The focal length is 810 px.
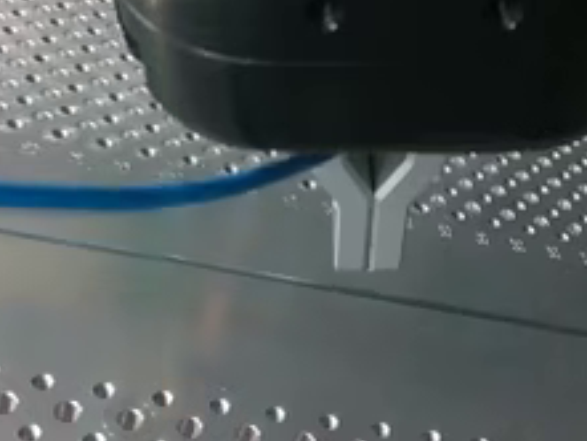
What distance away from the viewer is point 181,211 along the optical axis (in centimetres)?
35.6

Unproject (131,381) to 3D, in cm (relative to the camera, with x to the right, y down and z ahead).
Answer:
(-5.6, 5.6, 28.2)

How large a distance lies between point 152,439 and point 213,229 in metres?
0.110

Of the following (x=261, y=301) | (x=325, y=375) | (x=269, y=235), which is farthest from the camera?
(x=269, y=235)

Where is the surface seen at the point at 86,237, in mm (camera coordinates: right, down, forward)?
(-83, 7, 327)

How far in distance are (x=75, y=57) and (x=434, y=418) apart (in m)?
0.261

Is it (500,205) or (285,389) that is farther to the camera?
(500,205)

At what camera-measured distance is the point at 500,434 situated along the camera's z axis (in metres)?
0.309

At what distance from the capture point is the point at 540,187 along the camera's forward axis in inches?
17.99

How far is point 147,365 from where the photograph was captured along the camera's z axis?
11.37 inches

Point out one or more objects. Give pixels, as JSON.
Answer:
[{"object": "blue cable", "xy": [6, 187]}]

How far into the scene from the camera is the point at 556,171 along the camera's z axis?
476 mm

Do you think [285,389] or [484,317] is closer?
[285,389]

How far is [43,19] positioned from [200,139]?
12.2cm

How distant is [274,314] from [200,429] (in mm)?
63

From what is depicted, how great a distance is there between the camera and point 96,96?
403 millimetres

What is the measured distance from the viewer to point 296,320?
1.068 ft

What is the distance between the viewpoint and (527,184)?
1.490ft
